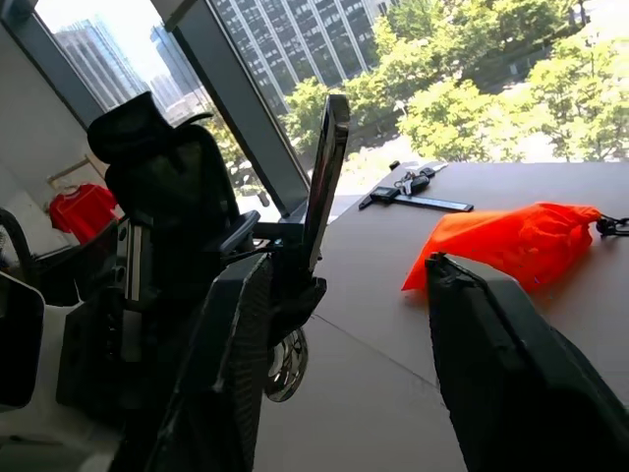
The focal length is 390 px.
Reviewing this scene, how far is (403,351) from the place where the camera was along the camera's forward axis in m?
0.43

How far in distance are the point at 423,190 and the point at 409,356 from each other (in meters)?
0.39

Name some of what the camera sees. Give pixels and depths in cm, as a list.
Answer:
- orange bag (511, 241): 41.1 cm

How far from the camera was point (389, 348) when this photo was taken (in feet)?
1.44

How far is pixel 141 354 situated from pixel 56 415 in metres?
0.04

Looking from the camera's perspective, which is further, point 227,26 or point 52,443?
point 227,26

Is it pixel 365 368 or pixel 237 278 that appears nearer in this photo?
pixel 237 278

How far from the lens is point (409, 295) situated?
495mm

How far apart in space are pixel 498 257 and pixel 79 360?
393mm

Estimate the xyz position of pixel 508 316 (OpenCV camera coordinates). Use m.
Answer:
(0.034, 0.013, 0.067)

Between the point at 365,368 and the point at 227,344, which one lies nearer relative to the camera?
the point at 227,344

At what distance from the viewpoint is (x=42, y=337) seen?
0.16 m

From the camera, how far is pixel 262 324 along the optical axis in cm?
8.6

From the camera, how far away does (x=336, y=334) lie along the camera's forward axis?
1.641 ft

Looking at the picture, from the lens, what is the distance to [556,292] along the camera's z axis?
0.40 meters

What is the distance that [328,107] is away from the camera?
0.11 meters

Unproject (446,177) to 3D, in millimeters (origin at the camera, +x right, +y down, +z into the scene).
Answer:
(249, -113, 721)

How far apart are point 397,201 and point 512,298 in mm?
684
